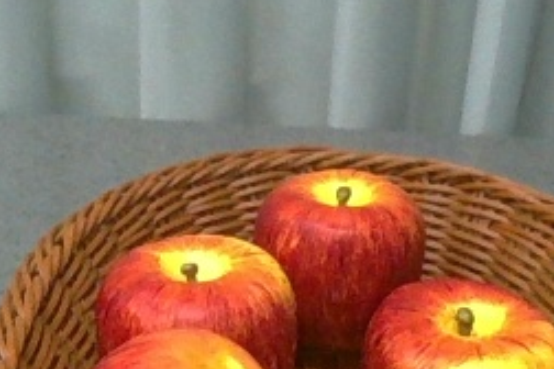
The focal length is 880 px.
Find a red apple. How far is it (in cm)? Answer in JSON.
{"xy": [220, 284], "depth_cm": 29.5}
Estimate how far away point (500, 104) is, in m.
0.655
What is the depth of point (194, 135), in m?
0.638
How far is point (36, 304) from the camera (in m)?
0.307
